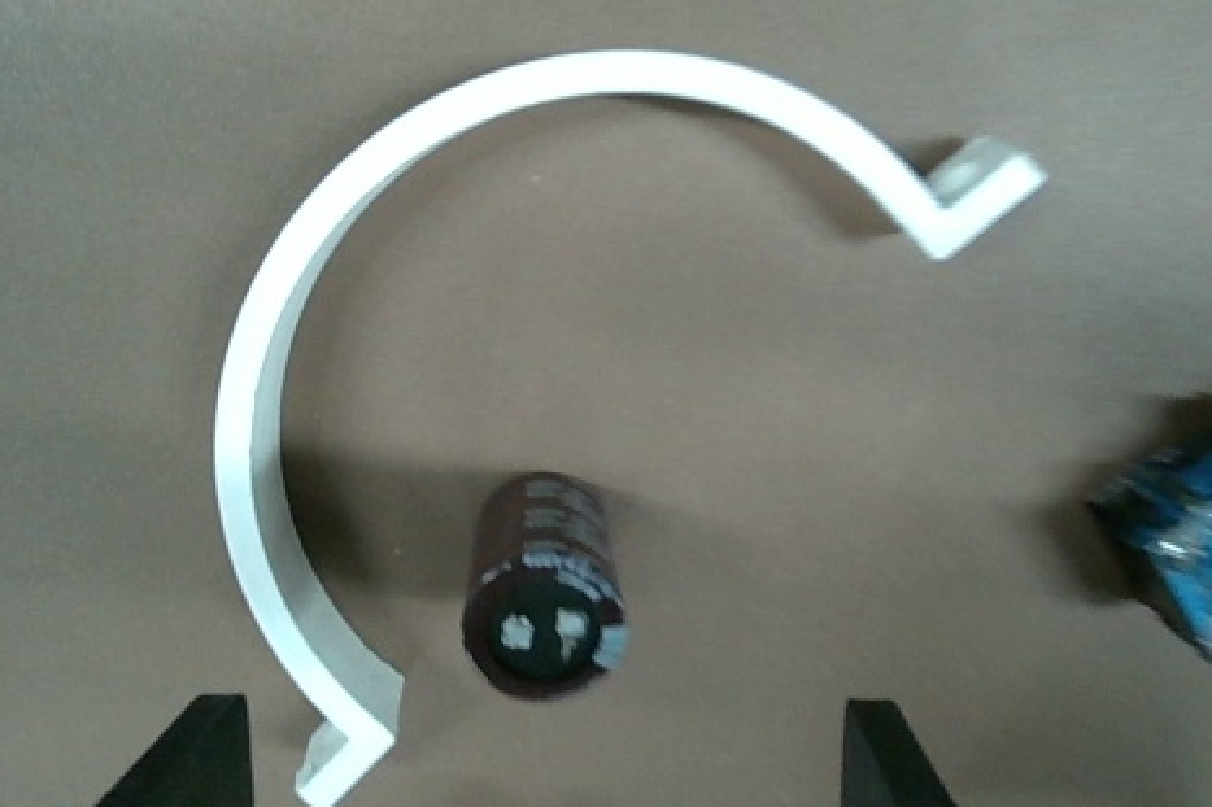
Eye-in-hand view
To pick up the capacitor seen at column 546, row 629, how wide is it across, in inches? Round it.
1
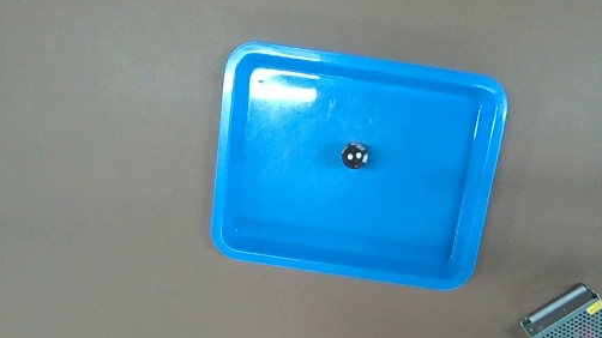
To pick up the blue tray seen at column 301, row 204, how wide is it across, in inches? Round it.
13
